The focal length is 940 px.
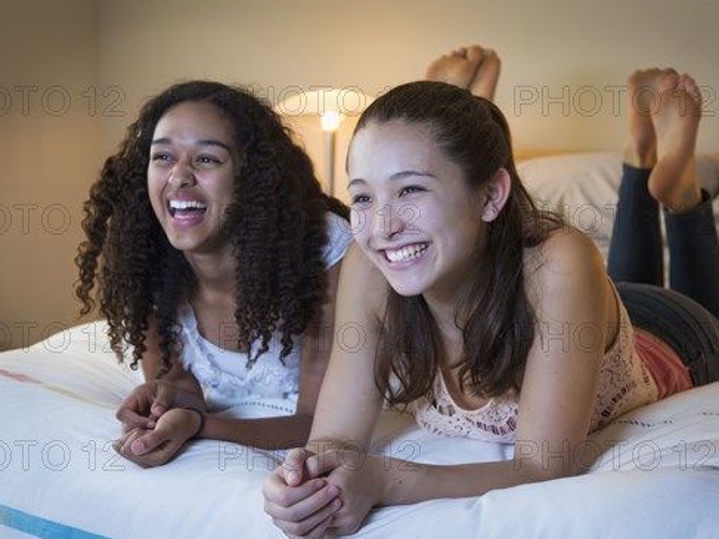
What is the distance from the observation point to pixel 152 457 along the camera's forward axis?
3.80 ft

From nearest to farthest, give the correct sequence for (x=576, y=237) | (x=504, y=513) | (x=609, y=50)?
(x=504, y=513)
(x=576, y=237)
(x=609, y=50)

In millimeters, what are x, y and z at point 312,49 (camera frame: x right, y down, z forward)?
(-157, -731, 3116)

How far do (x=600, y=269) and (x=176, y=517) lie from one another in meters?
0.57

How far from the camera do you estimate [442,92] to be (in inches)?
43.5

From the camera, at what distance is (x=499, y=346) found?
3.72ft

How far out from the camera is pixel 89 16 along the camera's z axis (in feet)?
10.9

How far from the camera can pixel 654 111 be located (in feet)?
6.34

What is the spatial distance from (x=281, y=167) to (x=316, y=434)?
0.46 meters

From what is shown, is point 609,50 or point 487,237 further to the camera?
point 609,50

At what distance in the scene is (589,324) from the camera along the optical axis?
3.55ft

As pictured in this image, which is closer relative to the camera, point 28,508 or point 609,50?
point 28,508

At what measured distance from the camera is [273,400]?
1.46 metres

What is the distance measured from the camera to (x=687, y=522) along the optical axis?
858 mm

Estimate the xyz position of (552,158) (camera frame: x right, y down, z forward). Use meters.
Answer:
(0.55, -0.31, 2.65)

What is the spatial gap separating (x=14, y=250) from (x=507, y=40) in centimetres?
170

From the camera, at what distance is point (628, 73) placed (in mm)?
2791

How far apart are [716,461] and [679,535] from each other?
196mm

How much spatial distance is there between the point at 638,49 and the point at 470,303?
1.89 meters

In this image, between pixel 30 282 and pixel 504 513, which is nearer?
pixel 504 513

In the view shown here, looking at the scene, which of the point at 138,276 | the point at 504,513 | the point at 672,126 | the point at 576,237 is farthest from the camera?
the point at 672,126

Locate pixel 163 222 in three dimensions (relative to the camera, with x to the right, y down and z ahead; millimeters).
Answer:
(-290, -70, 1387)

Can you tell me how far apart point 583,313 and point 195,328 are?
0.68 meters
